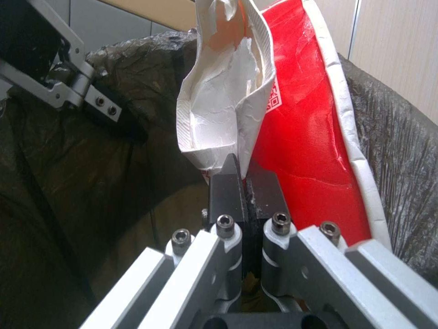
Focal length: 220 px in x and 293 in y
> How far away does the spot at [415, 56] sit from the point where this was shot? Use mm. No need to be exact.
795 mm.
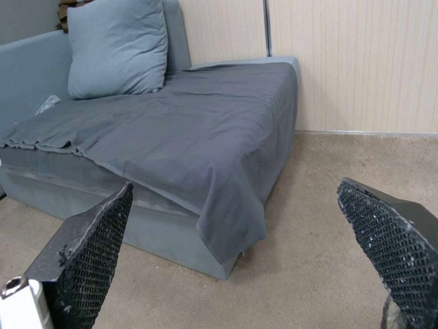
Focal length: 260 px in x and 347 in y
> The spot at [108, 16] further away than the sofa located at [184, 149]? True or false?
True.
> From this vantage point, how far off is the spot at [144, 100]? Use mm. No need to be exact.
1001 mm.
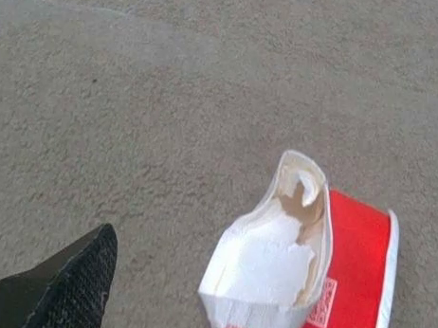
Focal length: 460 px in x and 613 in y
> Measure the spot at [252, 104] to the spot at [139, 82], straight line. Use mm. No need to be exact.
78 mm.
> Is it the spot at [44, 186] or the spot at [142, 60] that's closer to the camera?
The spot at [44, 186].
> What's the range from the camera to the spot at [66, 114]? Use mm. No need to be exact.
305 mm.
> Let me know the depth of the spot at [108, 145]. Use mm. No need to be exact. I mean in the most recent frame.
296 mm.
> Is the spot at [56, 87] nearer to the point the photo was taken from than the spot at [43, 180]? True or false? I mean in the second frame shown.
False.
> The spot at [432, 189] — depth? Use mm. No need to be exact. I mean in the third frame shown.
292 mm.
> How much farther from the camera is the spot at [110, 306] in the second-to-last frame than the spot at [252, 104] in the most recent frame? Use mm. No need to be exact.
382 mm.
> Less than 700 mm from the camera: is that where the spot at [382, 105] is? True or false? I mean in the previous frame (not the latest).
False.
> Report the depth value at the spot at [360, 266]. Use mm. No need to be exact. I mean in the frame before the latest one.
653 mm.
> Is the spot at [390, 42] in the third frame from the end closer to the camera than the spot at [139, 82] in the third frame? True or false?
False.
